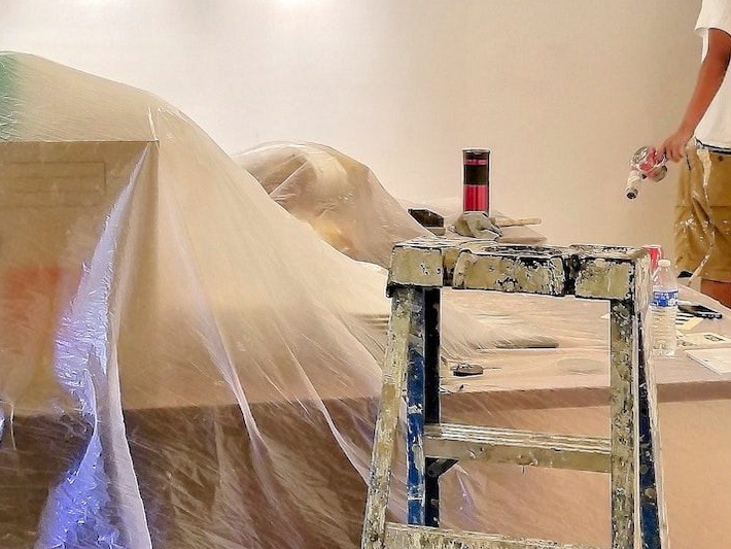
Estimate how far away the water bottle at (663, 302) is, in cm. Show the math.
Edges: (658, 250), (654, 355)
Physical size ≈ 19.6 cm
Size in pixels = √((658 - 654)² + (355 - 250)²) = 105 px
Focal length ≈ 1550 px
Distance from the camera = focal length · physical size / size in pixels = 1550 · 19.6 / 105 = 289.3 cm
